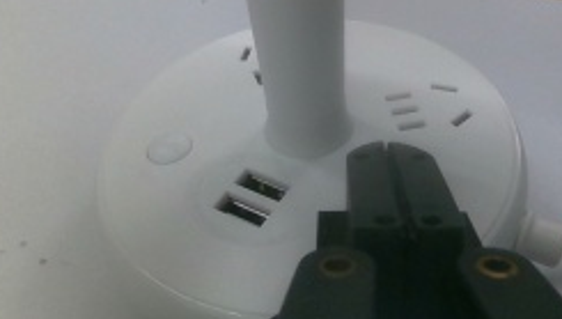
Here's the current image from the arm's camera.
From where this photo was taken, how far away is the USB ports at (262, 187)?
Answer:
124 millimeters
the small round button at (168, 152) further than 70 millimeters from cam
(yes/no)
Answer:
yes
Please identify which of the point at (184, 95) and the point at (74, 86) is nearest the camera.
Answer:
the point at (184, 95)
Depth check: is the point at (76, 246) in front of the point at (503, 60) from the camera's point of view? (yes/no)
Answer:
yes
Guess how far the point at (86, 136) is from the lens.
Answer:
190 millimeters
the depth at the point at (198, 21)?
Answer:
237 millimeters
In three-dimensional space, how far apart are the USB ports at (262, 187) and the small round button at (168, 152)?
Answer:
29 millimeters
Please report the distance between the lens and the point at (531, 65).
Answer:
191 millimeters
